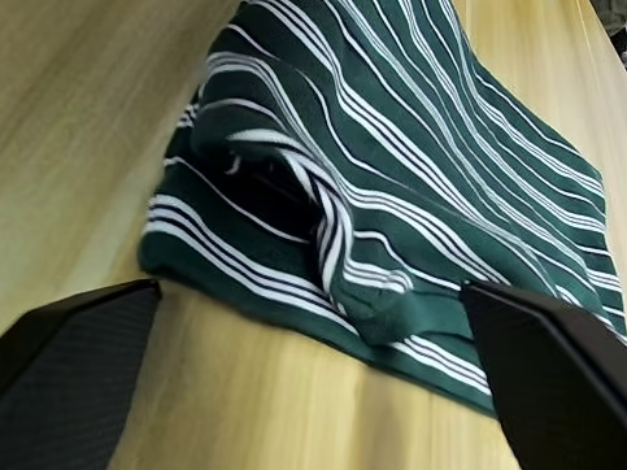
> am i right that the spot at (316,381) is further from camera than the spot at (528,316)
Yes
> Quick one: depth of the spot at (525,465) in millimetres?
It's roughly 73mm from the lens.
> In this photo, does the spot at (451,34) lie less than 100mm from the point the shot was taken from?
No
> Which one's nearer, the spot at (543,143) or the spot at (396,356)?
Pretty sure it's the spot at (396,356).
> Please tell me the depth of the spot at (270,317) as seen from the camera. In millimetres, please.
It's roughly 114mm from the lens.
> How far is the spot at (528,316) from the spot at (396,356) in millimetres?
Just about 73mm.
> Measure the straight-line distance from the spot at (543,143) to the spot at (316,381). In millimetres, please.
Roughly 266mm in a straight line.
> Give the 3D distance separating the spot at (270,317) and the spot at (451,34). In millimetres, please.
Close to 205mm.
